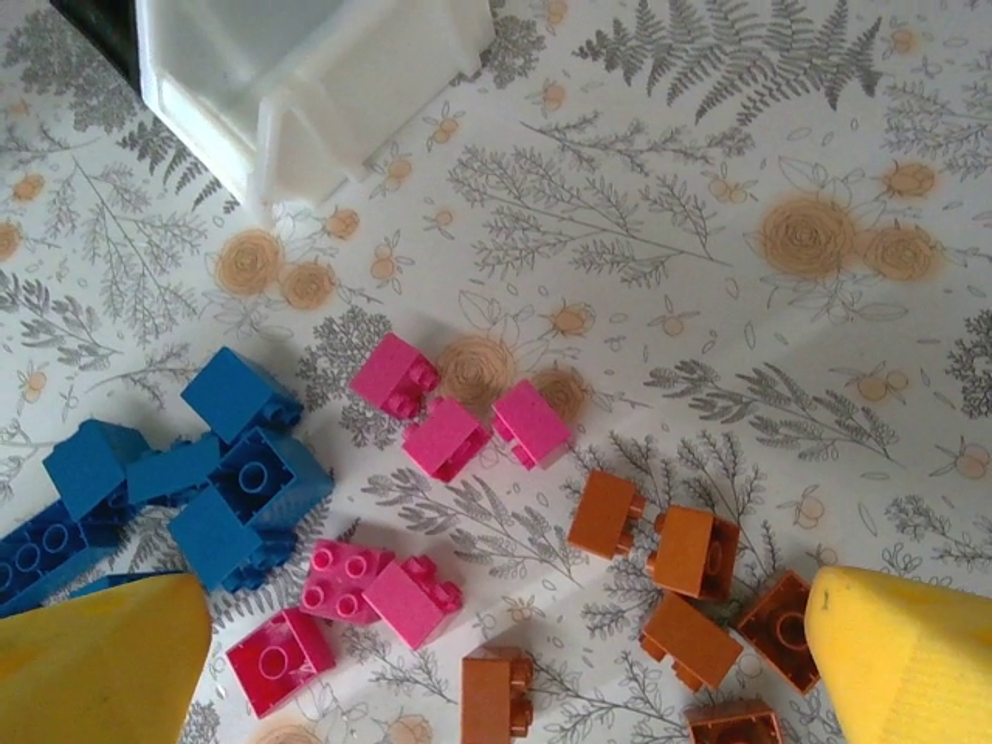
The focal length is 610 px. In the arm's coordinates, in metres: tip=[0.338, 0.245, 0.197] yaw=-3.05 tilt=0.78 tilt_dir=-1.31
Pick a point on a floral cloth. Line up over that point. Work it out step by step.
Floral cloth: at (744, 140)
Spot straight below the gripper: (575, 582)
Gap right in the image ≈ 0.100 m
Gap up in the image ≈ 0.211 m
Image right, in the arm's axes = (cos(yaw), sin(yaw)) = (cos(-3.05), sin(-3.05)) = (-0.996, -0.091)
Image up, in the arm's axes = (-sin(yaw), cos(yaw)) = (0.091, -0.996)
Move = gap right × image right + gap up × image up = 0.100 × (-0.996, -0.091) + 0.211 × (0.091, -0.996) = (-0.080, -0.219) m
Goal = tip + move = (0.338, 0.245) + (-0.080, -0.219) = (0.258, 0.026) m
Length of the move = √((-0.080)² + (-0.219)²) = 0.233 m
Lined up before moving (within 0.02 m)? 0.233 ≥ 0.02, so no
